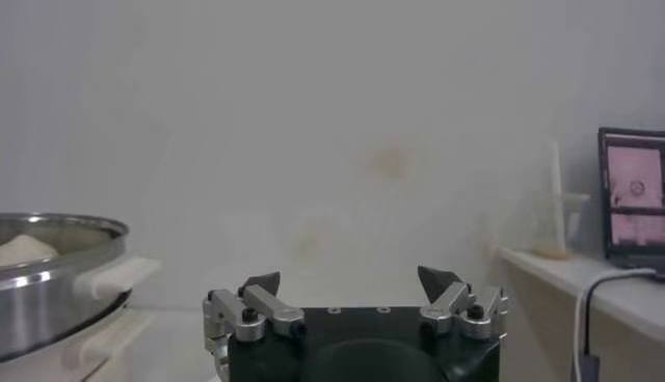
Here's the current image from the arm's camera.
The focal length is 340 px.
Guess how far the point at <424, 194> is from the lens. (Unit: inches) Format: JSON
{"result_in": 27.4}
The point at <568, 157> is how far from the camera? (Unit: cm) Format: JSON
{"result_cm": 71.1}
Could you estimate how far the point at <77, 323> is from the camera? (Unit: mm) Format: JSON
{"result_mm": 311}
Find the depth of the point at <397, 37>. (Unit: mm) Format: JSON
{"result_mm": 666}
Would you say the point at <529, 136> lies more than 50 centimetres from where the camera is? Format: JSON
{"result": true}
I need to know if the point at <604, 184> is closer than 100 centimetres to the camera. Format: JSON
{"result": true}
